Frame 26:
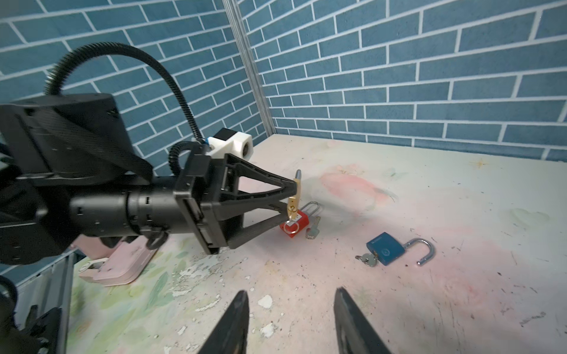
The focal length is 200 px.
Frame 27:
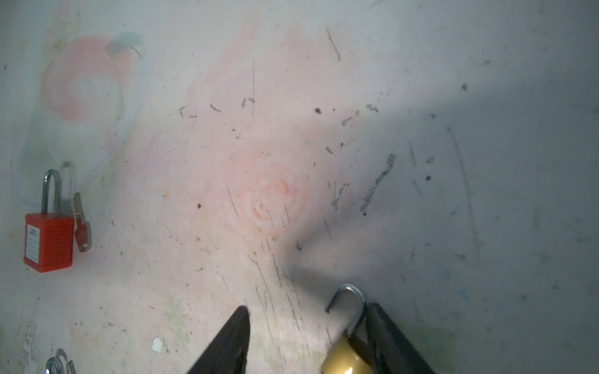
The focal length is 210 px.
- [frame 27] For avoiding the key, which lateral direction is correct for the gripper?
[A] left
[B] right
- [B] right
